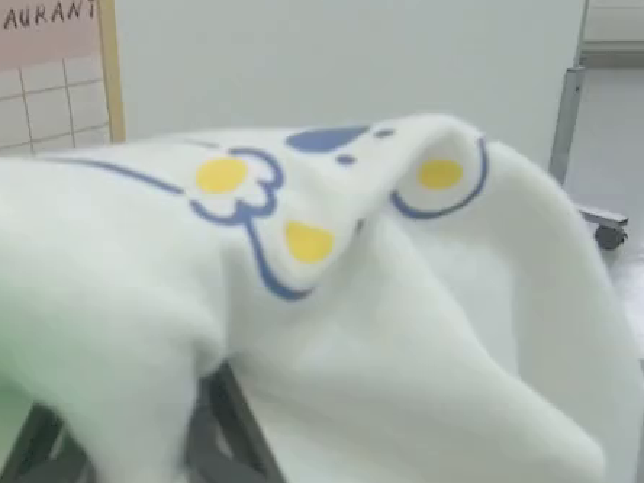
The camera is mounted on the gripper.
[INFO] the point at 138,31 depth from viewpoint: 86.2 cm
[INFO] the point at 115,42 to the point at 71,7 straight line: 6.4 cm
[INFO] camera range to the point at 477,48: 128.0 cm
